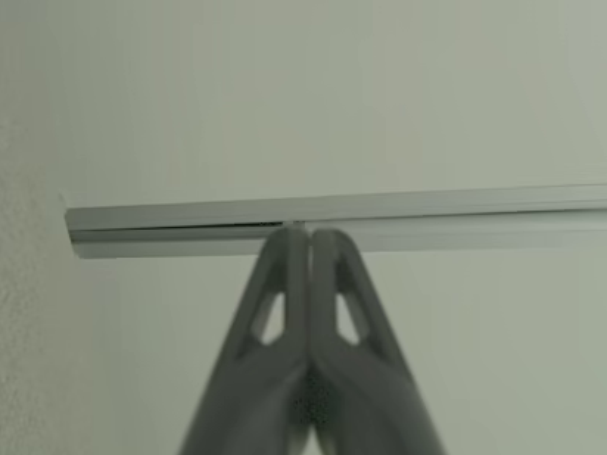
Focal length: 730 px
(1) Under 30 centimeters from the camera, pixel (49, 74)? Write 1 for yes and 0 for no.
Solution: 0
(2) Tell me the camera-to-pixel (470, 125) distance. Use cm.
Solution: roughly 70.2 centimeters
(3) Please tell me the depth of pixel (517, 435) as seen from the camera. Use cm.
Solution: roughly 88.6 centimeters
